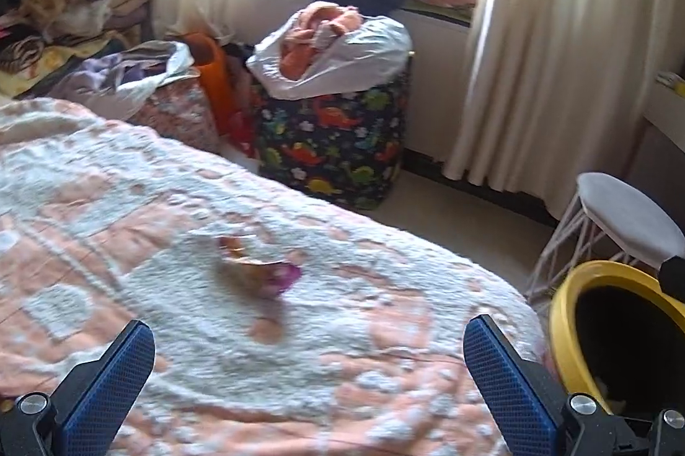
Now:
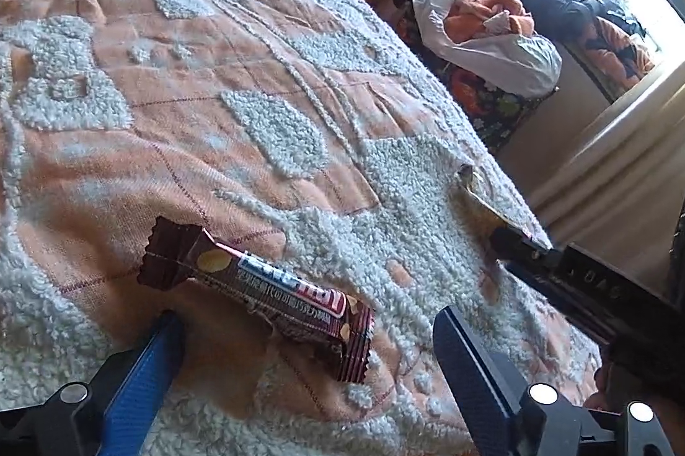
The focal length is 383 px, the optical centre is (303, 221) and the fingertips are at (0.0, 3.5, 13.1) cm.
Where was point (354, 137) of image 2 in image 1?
[112, 281]
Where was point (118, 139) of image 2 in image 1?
out of view
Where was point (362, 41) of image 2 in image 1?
[130, 184]
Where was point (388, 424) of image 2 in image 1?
out of view
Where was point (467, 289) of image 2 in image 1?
[230, 345]
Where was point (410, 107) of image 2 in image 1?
[167, 219]
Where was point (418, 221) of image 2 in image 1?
[175, 314]
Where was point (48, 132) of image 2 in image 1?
out of view
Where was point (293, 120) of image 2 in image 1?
[66, 295]
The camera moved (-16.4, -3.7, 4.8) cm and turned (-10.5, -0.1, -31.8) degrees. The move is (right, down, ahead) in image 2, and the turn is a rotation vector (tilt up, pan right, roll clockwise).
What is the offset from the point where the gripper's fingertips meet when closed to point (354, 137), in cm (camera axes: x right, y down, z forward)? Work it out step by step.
In image 1: (112, 281)
Lens distortion: too large to triangulate
Depth ≈ 21.4 cm
Right of the camera = (x - centre x) × depth / focal length = (354 - 303) × 21.4 / 383 = 2.8 cm
Down from the camera = (y - centre y) × depth / focal length = (137 - 221) × 21.4 / 383 = -4.7 cm
Offset = (right, down, depth) - fingertips = (2.8, -4.7, 21.4) - (0.0, 3.5, 13.1) = (2.8, -8.2, 8.3) cm
Between the fingers? no
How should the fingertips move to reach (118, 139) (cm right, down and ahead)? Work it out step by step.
In image 1: out of view, so can't triangulate
Depth ≈ 13.2 cm
Right of the camera ≈ -7.1 cm
Down from the camera ≈ -3.2 cm
Offset = (right, down, depth) - fingertips = (-7.1, -3.2, 13.2) - (0.0, 3.5, 13.1) = (-7.1, -6.7, 0.1) cm
Between the fingers? no
